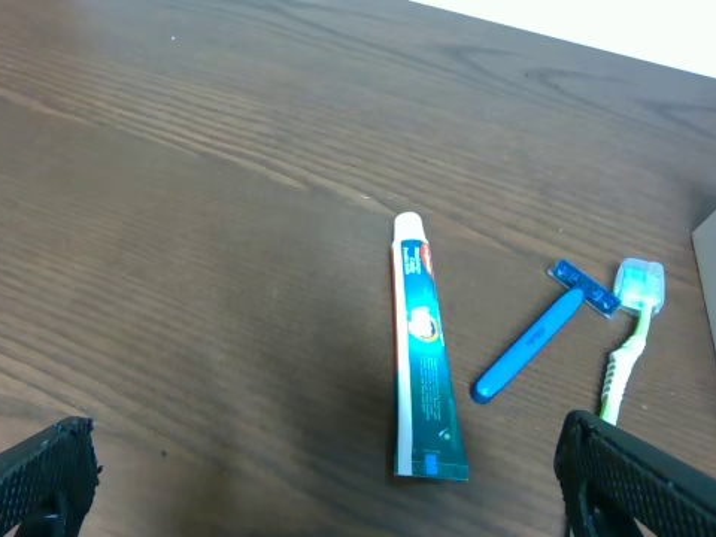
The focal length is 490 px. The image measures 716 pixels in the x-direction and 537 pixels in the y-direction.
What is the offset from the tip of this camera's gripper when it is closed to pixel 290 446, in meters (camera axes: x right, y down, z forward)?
(-0.021, 0.044, 0.115)

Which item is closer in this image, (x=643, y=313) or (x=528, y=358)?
(x=528, y=358)

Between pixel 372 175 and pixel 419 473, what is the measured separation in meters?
0.201

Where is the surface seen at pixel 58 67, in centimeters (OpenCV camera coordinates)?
(-23.4, -15.7, 35.8)

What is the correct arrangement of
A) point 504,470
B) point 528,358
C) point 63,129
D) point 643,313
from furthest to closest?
1. point 63,129
2. point 643,313
3. point 528,358
4. point 504,470

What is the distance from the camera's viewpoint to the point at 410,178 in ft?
1.125

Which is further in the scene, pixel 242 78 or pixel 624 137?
pixel 624 137

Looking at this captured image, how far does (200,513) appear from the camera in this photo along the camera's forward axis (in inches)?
7.33

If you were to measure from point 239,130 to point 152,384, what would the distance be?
201mm

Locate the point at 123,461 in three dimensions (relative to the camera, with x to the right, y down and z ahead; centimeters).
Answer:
(-9.8, 8.0, 19.2)

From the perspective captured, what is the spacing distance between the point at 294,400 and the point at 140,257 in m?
0.118

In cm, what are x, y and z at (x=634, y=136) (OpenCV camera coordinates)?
(23.5, -11.3, 43.2)

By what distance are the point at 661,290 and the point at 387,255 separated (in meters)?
0.160

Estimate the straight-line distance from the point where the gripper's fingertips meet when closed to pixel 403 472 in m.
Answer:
0.127

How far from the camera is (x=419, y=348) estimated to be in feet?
0.776

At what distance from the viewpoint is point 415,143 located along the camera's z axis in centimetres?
37.0

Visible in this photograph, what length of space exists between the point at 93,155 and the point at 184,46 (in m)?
0.159

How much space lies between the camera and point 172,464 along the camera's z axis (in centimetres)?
19.5

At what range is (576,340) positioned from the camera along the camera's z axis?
0.908ft

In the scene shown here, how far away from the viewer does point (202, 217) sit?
286 mm

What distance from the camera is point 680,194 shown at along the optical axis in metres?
0.386

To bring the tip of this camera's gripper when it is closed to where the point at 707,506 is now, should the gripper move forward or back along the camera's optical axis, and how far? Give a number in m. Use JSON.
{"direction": "back", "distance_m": 0.031}

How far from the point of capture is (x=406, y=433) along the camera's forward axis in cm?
21.5

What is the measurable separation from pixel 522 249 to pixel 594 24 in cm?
35.6

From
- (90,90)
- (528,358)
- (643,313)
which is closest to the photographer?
(528,358)

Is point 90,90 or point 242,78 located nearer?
point 90,90

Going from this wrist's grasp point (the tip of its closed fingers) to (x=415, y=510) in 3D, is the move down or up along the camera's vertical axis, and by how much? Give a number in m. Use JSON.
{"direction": "down", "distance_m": 0.067}
